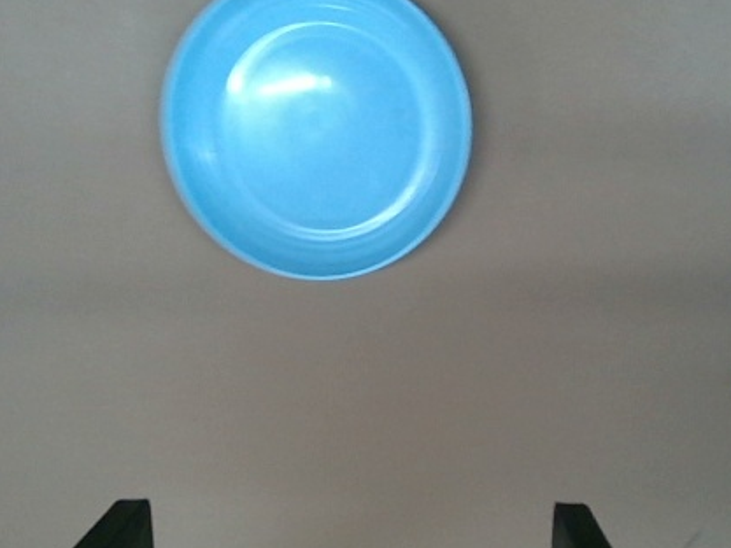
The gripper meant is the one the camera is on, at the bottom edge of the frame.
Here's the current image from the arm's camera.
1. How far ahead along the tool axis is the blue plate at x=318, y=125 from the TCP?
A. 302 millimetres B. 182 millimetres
A.
